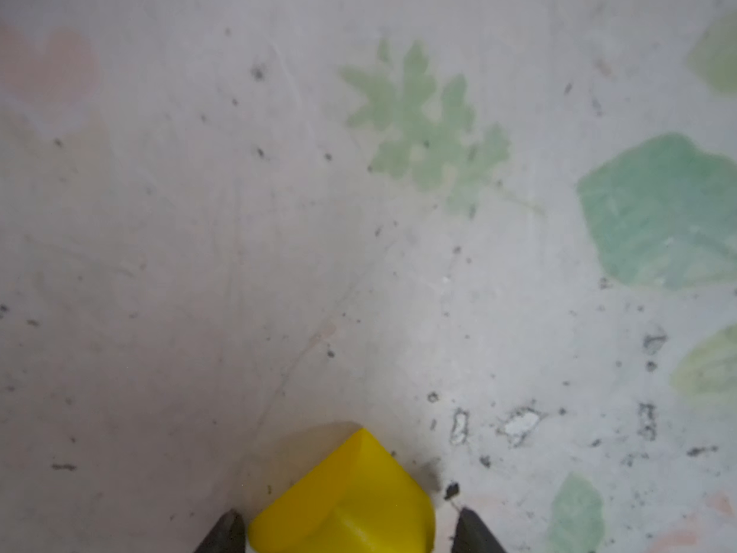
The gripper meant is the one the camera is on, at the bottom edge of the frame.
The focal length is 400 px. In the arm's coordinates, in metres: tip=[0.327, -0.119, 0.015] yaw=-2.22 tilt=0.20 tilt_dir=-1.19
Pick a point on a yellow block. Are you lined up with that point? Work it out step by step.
Yellow block: at (347, 529)
Spot straight below the gripper: (347, 541)
Offset right in the image ≈ -0.001 m
Offset up in the image ≈ 0.012 m
Image right, in the arm's axes = (cos(yaw), sin(yaw)) = (cos(-2.22), sin(-2.22)) = (-0.605, -0.797)
Image up, in the arm's axes = (-sin(yaw), cos(yaw)) = (0.797, -0.605)
Move = offset right × image right + offset up × image up = -0.001 × (-0.605, -0.797) + 0.012 × (0.797, -0.605) = (0.010, -0.006) m
New position = tip + move = (0.327, -0.119) + (0.010, -0.006) = (0.337, -0.125) m
Length of the move = √(0.010² + (-0.006)²) = 0.012 m
Lined up (within 0.02 m)? 0.012 < 0.02, so yes
